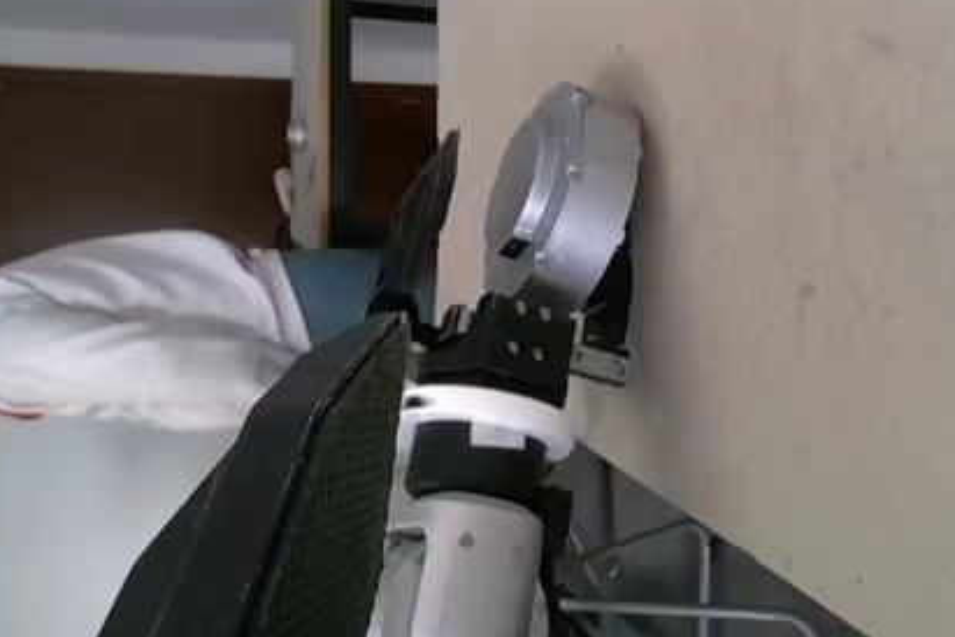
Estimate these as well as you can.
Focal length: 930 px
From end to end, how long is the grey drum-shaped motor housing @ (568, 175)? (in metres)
approx. 0.077 m
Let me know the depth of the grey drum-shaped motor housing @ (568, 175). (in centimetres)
approx. 32.4 cm
